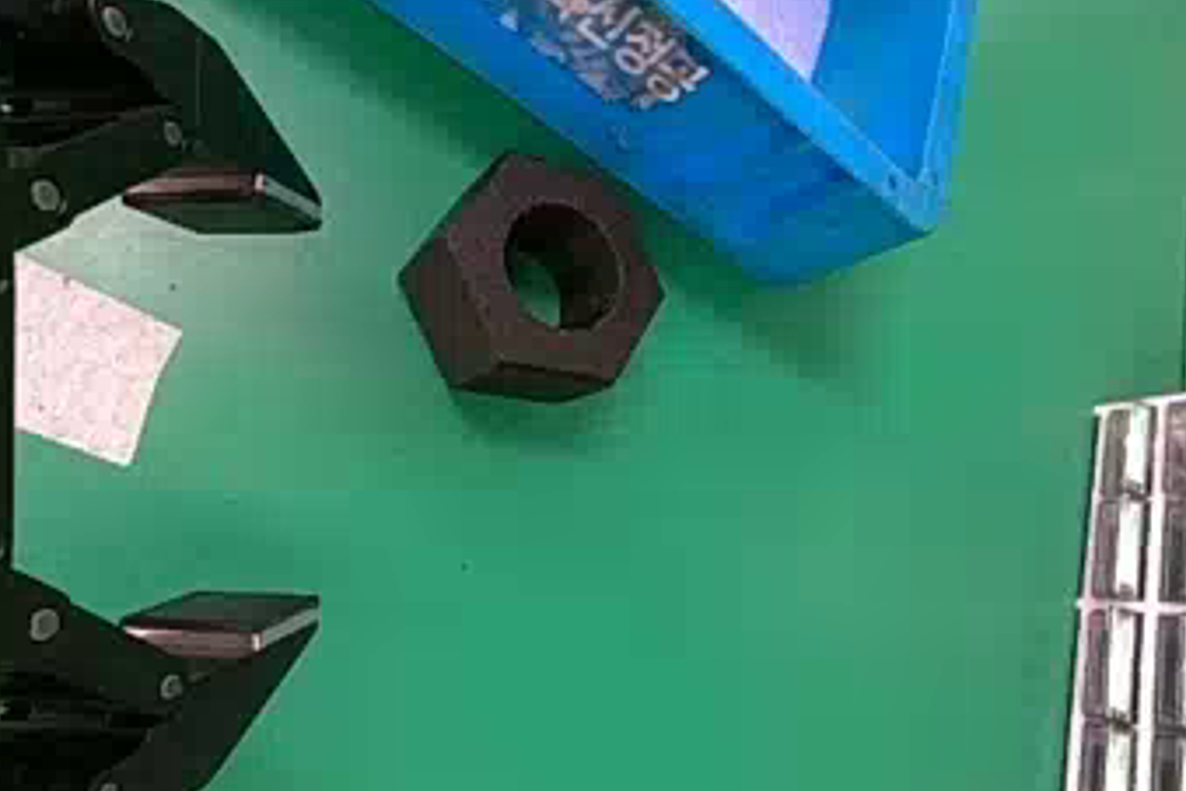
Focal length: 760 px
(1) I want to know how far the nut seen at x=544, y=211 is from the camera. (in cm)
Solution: 30.0 centimeters
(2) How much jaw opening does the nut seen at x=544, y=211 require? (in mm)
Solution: 84 millimeters
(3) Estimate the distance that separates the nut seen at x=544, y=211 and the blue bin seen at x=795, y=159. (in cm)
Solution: 11.4 centimeters
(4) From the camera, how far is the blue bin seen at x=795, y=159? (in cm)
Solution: 32.9 centimeters
